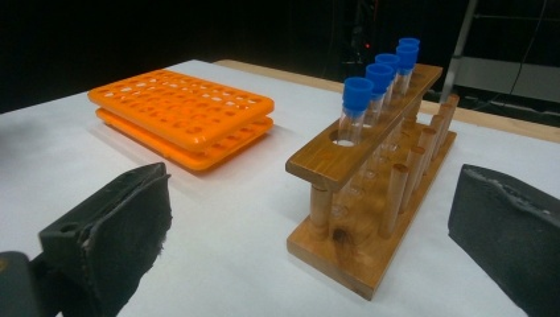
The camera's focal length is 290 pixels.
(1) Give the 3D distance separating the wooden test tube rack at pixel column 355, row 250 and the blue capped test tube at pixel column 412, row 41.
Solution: Measured in 3D, the distance from the wooden test tube rack at pixel column 355, row 250 to the blue capped test tube at pixel column 412, row 41 is 178 mm.
